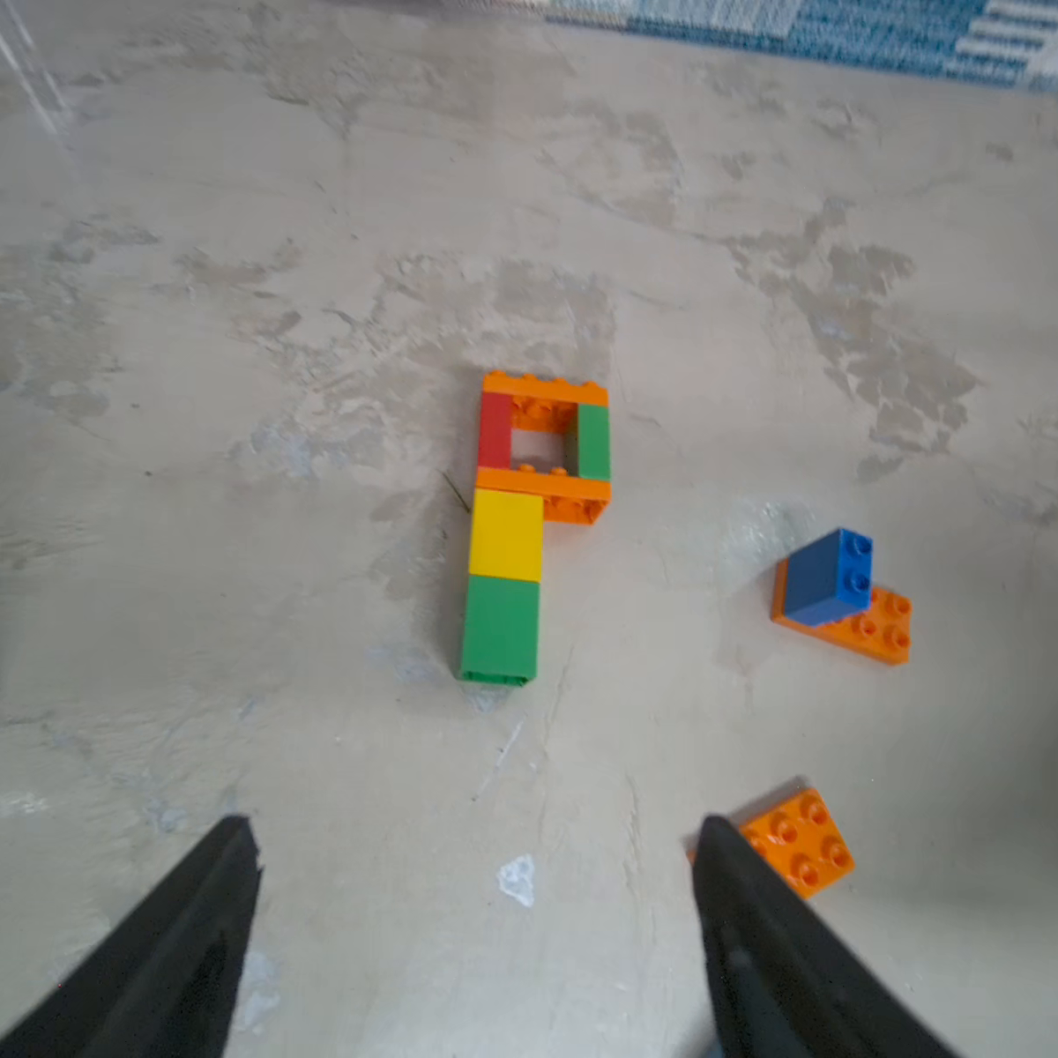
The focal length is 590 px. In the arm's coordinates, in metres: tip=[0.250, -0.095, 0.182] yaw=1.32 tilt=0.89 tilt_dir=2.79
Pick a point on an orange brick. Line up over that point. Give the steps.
Orange brick: at (791, 835)
Spot straight below the gripper: (433, 813)
Gap right in the picture ≈ 0.152 m
Gap up in the picture ≈ -0.010 m
Picture right, in the arm's axes = (cos(yaw), sin(yaw)) = (cos(1.32), sin(1.32)) = (0.248, 0.969)
Picture up, in the arm's axes = (-sin(yaw), cos(yaw)) = (-0.969, 0.248)
Move = gap right × picture right + gap up × picture up = 0.152 × (0.248, 0.969) + (-0.010) × (-0.969, 0.248) = (0.047, 0.145) m
New position = tip + move = (0.250, -0.095) + (0.047, 0.145) = (0.297, 0.050) m
Distance to move = √(0.047² + 0.145²) = 0.152 m
Lined up before moving (within 0.02 m)? 0.152 ≥ 0.02, so no
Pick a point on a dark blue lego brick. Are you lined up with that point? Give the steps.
Dark blue lego brick: at (826, 592)
Spot straight below the gripper: (433, 813)
Gap right in the picture ≈ 0.172 m
Gap up in the picture ≈ 0.082 m
Picture right, in the arm's axes = (cos(yaw), sin(yaw)) = (cos(1.32), sin(1.32)) = (0.248, 0.969)
Picture up, in the arm's axes = (-sin(yaw), cos(yaw)) = (-0.969, 0.248)
Move = gap right × picture right + gap up × picture up = 0.172 × (0.248, 0.969) + 0.082 × (-0.969, 0.248) = (-0.037, 0.187) m
New position = tip + move = (0.250, -0.095) + (-0.037, 0.187) = (0.213, 0.092) m
Distance to move = √((-0.037)² + 0.187²) = 0.191 m
Lined up (within 0.02 m)? 0.191 ≥ 0.02, so no
